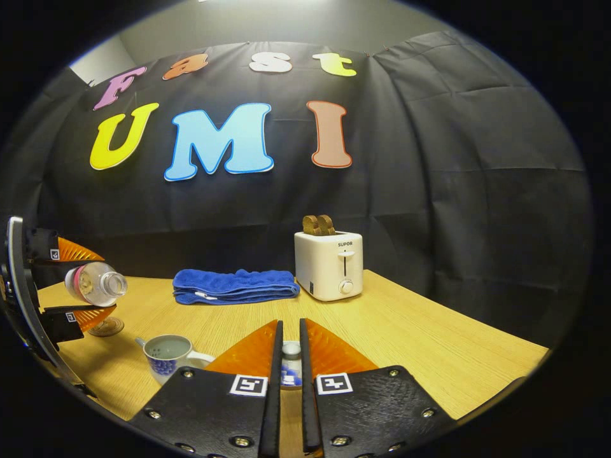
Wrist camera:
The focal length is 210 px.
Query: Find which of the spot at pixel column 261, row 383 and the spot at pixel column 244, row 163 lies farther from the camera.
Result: spot at pixel column 244, row 163
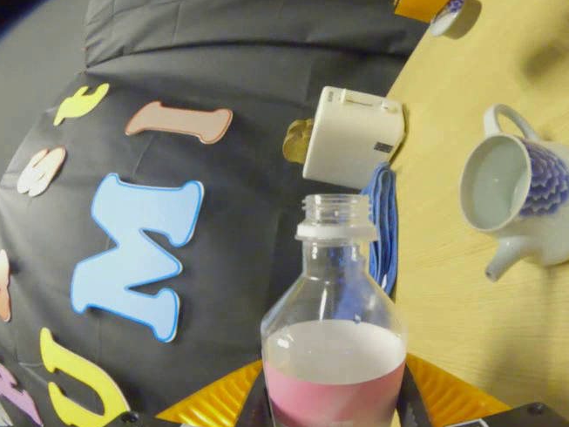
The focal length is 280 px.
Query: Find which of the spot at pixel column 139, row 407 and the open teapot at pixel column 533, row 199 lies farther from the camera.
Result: spot at pixel column 139, row 407
